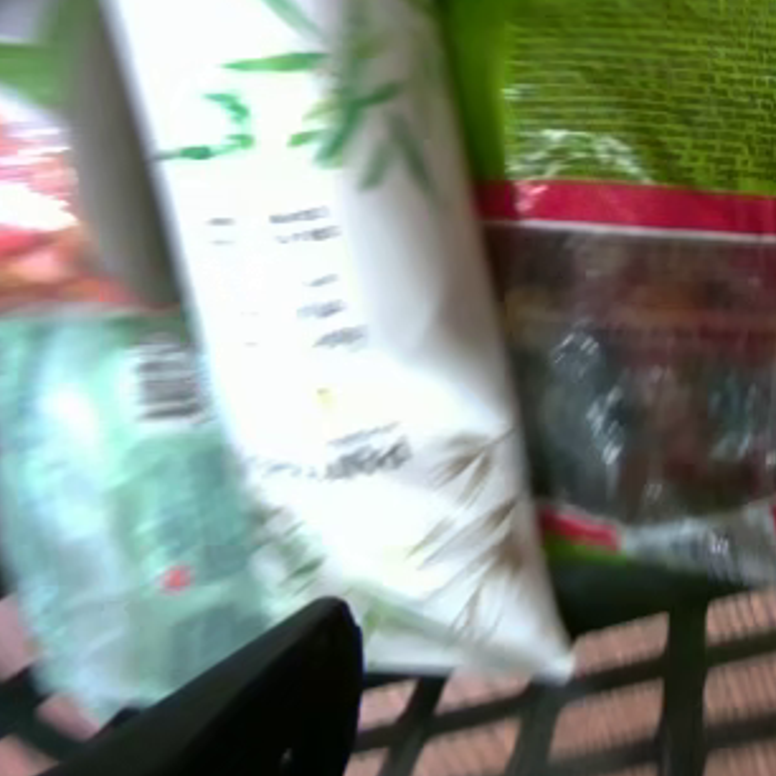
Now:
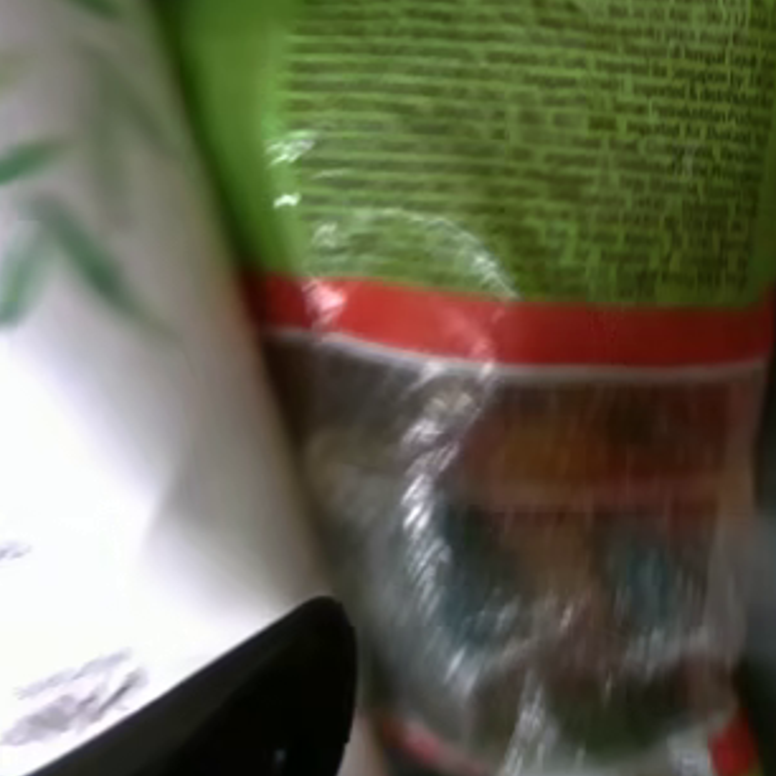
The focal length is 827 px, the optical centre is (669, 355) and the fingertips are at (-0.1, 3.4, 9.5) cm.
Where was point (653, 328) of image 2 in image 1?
[737, 207]
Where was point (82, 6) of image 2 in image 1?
[415, 8]
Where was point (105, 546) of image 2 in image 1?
[402, 337]
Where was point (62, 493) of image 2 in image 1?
[383, 299]
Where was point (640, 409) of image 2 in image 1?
[728, 263]
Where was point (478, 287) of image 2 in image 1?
[628, 179]
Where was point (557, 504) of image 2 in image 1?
[675, 328]
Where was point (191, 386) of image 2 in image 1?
[453, 239]
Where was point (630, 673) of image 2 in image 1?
[717, 458]
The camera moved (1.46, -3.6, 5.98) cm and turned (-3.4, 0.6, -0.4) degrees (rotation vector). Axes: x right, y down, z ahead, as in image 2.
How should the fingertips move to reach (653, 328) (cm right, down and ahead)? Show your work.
In image 1: (737, 207)
Lens distortion: small
Corrected for the turn = (737, 207) rotated by (3.4, -0.6, 0.4) degrees = (730, 156)
Disparity in y = 156 − 328 = -172 px
Pixels from centre = 156 − 355 = -199 px
Depth = (focal length × move down − pixels from centre × move ahead) ÷ disparity = (827 × (-3.6) − (-199) × 5.98) ÷ (-172) = (-2977.2 − (-1190.02)) ÷ (-172) = -1787.18 ÷ (-172) = 10.4 cm
Right of the camera = (x − centre x) × depth ÷ focal length = (653 − 669) × 10.4 ÷ 827 = -0.2 cm
Down from the camera = (y − centre y) × depth ÷ focal length = (328 − 355) × 10.4 ÷ 827 = -0.3 cm
From the fingertips = (right, down, depth) − fingertips = (-0.2, -0.3, 10.4) − (-0.1, 3.4, 9.5) = (-0.1, -3.7, 0.9) cm
Between the fingers? no
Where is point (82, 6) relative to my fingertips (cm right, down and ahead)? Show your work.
In image 1: (415, 8)
Lens distortion: small
Corrected for the turn = (415, 8) rotated by (3.4, -0.6, 0.4) degrees = (401, -54)
Disparity in x = 401 − 82 = 319 px
Pixels from centre = 401 − 669 = -268 px
Depth = (focal length × move right − pixels from centre × move ahead) ÷ disparity = (827 × 1.46 − (-268) × 5.98) ÷ 319 = (1207.42 − (-1602.64)) ÷ 319 = 2810.06 ÷ 319 = 8.8 cm
Right of the camera ≈ -6.4 cm
Down from the camera ≈ -3.8 cm
From the fingertips = (right, down, depth) − fingertips = (-6.4, -3.8, 8.8) − (-0.1, 3.4, 9.5) = (-6.3, -7.2, -0.7) cm
Between the fingers? no
